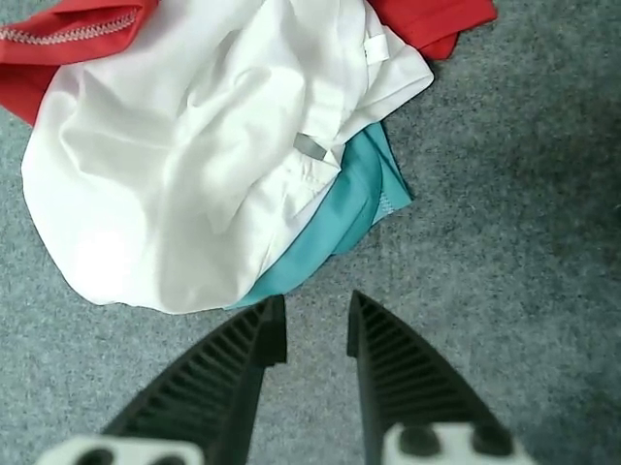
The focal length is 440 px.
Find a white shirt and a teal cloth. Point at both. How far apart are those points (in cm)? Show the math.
White shirt: pixel (171, 184), depth ~ 20.9 cm
Teal cloth: pixel (370, 191), depth ~ 25.6 cm
Difference across the image ~ 10.1 cm
Depth difference = 25.6 - 20.9 = 4.7 cm
Distance = sqrt(difference across the image**2 + depth difference**2) = sqrt(10.1**2 + 4.7**2) = 11.1 cm
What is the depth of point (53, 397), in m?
0.343
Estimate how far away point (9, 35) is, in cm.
17.6
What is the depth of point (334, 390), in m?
0.280
